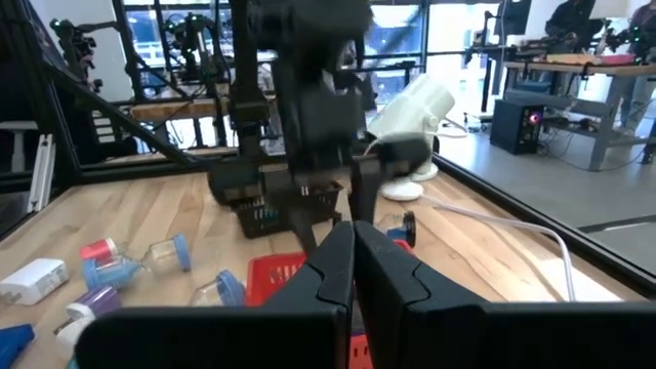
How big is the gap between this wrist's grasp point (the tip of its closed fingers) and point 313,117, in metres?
0.138

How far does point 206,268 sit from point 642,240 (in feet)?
7.873

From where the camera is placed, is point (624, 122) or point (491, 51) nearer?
point (624, 122)

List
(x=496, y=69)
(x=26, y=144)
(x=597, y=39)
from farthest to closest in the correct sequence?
(x=496, y=69)
(x=597, y=39)
(x=26, y=144)

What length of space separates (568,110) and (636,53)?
57.3cm

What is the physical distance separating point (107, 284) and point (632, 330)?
0.406 m

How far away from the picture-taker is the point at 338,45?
241 mm

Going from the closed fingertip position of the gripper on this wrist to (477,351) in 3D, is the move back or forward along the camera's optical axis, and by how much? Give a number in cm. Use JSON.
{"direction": "back", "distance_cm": 7.1}

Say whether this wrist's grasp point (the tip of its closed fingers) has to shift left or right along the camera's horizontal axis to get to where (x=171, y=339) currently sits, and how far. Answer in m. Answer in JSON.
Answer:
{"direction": "left", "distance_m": 0.026}

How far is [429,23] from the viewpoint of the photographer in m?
4.447

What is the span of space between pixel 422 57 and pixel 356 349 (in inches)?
193.82

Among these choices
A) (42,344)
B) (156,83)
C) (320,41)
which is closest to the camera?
(320,41)

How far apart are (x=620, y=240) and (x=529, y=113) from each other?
1581mm

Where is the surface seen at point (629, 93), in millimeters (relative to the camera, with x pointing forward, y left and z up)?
(2734, -2513, 727)

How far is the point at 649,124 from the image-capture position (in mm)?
2879

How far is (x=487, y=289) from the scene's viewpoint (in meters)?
0.343

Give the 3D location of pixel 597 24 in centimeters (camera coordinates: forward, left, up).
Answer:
(270.3, -221.7, 129.0)

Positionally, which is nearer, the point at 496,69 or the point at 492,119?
the point at 492,119

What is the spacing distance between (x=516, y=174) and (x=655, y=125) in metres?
1.349

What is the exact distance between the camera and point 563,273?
0.362 m

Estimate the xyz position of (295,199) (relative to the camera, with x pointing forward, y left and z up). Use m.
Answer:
(0.264, 0.024, -0.014)

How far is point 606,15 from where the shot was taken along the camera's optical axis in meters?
2.512

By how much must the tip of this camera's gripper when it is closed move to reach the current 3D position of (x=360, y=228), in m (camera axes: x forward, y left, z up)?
(-0.010, 0.001, 0.005)

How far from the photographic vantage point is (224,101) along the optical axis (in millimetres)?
1648

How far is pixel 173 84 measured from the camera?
1.970 m

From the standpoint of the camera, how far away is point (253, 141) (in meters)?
0.711

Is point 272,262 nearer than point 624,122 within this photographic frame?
Yes
